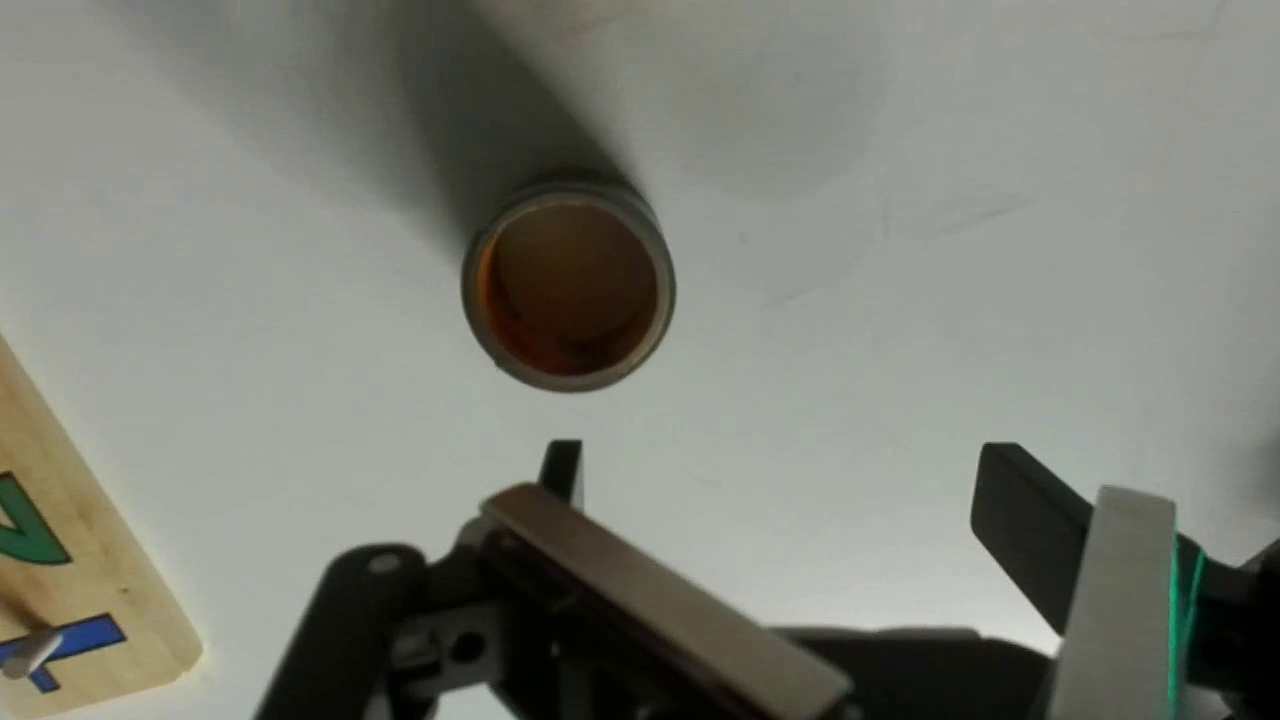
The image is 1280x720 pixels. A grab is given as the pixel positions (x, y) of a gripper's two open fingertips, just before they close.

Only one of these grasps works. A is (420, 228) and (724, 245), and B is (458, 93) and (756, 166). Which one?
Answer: A

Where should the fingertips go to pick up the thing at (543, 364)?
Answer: [[431, 233], [709, 309]]

